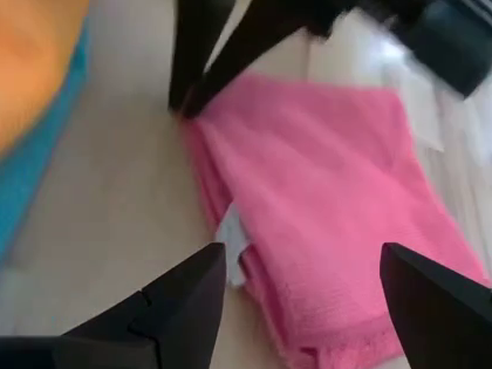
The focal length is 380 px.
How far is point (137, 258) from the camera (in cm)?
14.2
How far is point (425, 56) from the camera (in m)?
0.132
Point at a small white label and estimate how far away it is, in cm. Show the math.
Pixel: (231, 232)
Endpoints: (225, 215), (244, 281)
Apparent size = √((244 − 225)² + (281 − 215)²) = 69 px
Real size ≈ 2.9 cm
Distance = focal length × real size / apparent size = 380 × 2.9 / 69 = 16.0 cm
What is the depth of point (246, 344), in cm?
14.8
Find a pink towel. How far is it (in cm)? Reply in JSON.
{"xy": [301, 144], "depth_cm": 21.0}
